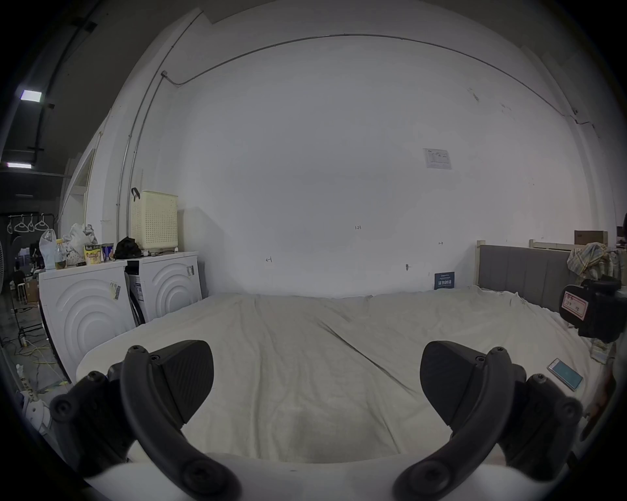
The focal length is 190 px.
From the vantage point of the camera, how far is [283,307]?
3.318ft

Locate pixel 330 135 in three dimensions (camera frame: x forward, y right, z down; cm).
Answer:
(121.0, 12.7, -86.2)

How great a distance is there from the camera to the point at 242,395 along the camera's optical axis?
0.36 m

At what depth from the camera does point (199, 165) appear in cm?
139.9

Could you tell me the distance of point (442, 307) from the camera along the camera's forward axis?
79.7cm

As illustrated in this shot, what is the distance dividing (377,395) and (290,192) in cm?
125.4

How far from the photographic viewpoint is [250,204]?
1337 millimetres

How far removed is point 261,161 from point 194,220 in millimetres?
786

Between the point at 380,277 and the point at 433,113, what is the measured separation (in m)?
1.43

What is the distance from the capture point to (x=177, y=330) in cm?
65.5

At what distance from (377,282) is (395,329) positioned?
0.57 metres

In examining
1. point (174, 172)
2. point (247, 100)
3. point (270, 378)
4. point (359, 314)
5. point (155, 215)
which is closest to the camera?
point (270, 378)

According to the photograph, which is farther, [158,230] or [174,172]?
[174,172]

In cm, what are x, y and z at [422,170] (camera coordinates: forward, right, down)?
(111.8, 78.4, -58.5)

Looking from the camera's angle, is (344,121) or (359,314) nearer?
(359,314)

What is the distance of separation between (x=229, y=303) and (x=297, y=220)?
72.0 cm

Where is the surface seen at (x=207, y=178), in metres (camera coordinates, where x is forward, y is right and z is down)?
(1.389, -0.931, -0.640)

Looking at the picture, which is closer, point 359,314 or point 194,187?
point 359,314

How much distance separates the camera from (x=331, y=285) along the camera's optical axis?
1.27 metres

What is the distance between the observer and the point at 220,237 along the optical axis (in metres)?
1.40

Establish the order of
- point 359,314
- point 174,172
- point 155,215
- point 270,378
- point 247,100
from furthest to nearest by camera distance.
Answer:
point 174,172 > point 247,100 > point 155,215 > point 359,314 > point 270,378

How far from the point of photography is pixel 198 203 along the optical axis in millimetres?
1418

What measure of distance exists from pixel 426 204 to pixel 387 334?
3.146 ft
